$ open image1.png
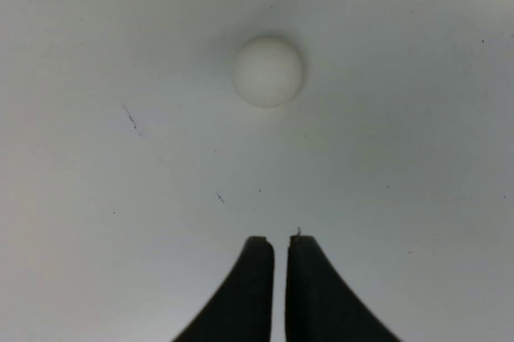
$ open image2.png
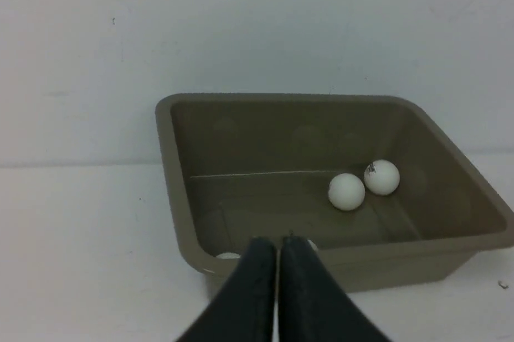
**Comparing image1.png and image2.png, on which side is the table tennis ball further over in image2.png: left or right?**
Right

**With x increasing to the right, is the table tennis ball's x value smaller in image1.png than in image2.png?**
Yes

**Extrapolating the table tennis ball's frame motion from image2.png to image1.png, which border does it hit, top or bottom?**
Top

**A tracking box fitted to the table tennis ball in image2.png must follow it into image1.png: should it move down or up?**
Up

